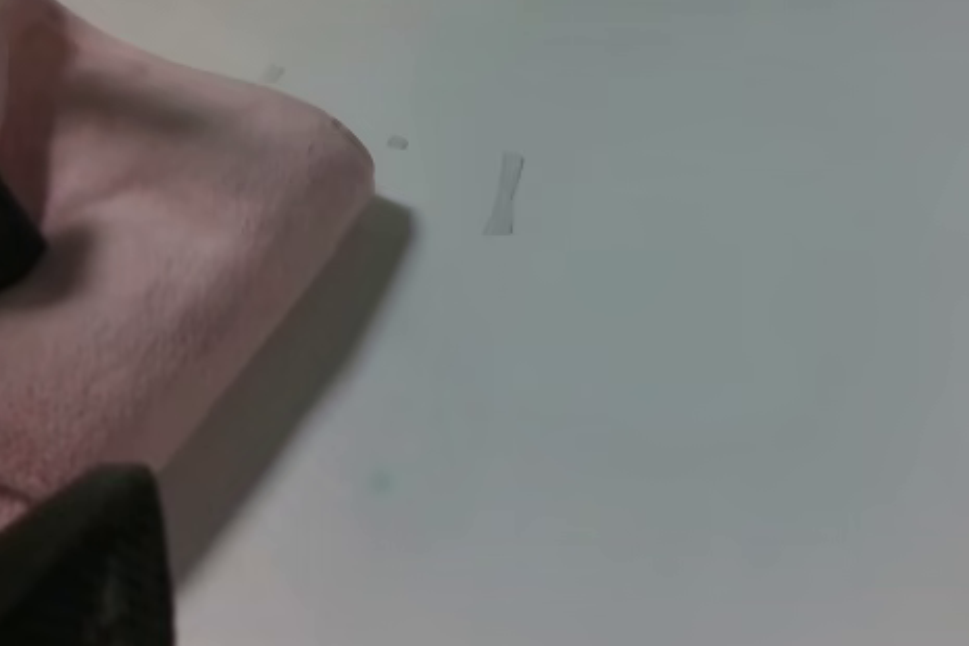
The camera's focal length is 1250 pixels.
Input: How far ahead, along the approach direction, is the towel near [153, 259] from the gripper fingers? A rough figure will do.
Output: That'd be 0.26 meters.
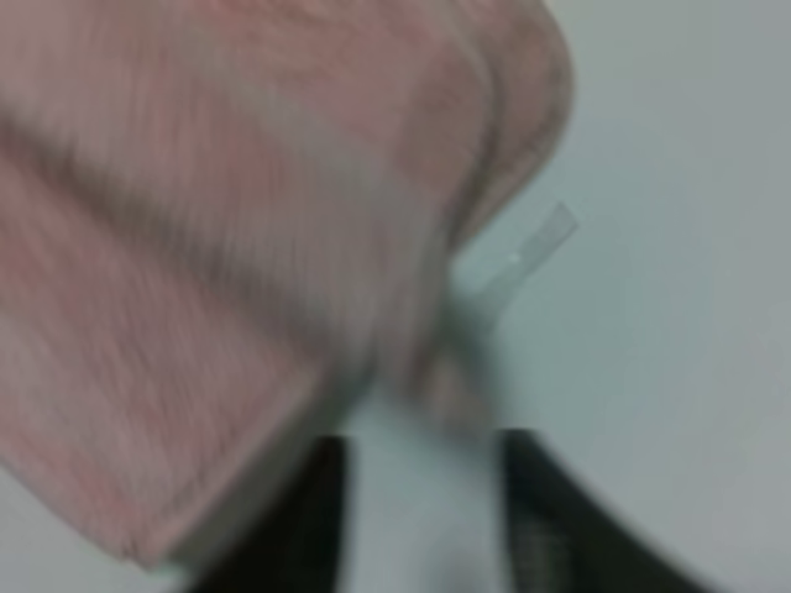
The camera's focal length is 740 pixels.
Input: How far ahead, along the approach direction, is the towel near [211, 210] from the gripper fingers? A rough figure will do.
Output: That'd be 0.07 meters.
